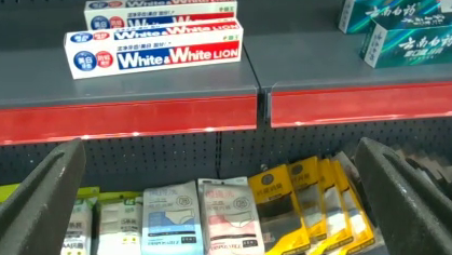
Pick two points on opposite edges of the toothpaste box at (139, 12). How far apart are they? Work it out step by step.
Actual size ≈ 20.5 cm
Edge pixels: (85, 16), (236, 5)
Size in pixels = √((236 − 85)² + (16 − 5)²) = 151 px
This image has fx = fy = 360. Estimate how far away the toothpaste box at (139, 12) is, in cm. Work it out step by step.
Depth = focal length × actual size ÷ size in pixels = 360 × 20.5 ÷ 151 = 48.9 cm
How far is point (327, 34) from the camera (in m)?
0.501
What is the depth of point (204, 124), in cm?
39.6
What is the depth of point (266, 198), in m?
0.799
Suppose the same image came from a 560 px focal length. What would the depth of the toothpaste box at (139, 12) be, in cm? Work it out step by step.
Depth = focal length × actual size ÷ size in pixels = 560 × 20.5 ÷ 151 = 76.0 cm
